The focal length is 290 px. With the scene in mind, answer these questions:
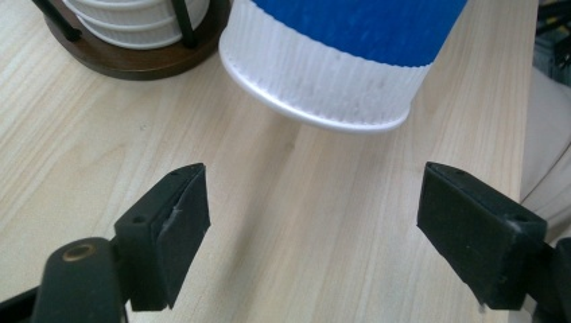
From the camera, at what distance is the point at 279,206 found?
0.164 meters

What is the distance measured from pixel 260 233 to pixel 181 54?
0.373 feet

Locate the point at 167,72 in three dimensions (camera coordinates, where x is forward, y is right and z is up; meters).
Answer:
(0.172, -0.070, 0.053)

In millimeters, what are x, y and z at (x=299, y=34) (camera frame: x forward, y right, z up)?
(79, 4, 34)

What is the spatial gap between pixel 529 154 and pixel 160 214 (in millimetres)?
323

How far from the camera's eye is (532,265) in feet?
0.188

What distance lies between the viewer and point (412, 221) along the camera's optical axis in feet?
0.565

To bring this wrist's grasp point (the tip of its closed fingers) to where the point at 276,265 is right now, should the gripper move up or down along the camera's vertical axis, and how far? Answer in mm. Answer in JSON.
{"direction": "down", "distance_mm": 48}

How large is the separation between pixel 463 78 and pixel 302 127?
0.418ft

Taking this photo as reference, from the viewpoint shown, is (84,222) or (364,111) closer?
(364,111)

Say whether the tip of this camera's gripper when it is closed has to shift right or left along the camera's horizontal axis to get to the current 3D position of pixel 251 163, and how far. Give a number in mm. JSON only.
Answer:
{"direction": "left", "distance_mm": 30}

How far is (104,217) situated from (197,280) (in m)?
0.058

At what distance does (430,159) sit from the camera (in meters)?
0.186

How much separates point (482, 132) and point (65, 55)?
270mm

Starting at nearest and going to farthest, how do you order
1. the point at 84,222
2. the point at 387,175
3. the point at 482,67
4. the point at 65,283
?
the point at 65,283, the point at 84,222, the point at 387,175, the point at 482,67

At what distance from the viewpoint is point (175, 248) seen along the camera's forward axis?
74mm

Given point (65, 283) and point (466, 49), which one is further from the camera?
point (466, 49)

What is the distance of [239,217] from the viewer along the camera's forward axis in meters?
0.159

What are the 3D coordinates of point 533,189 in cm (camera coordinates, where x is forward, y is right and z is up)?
(27.0, 23.1, -2.6)

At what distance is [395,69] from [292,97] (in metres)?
0.031

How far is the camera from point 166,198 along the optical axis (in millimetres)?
75

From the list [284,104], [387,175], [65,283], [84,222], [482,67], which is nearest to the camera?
[65,283]

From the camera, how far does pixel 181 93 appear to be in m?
0.176

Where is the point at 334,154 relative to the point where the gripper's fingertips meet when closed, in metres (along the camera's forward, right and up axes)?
(0.064, 0.020, 0.012)

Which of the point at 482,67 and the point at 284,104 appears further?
the point at 482,67

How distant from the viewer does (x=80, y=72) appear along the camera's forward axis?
0.560 feet

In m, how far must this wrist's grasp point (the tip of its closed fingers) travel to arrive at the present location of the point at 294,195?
0.055
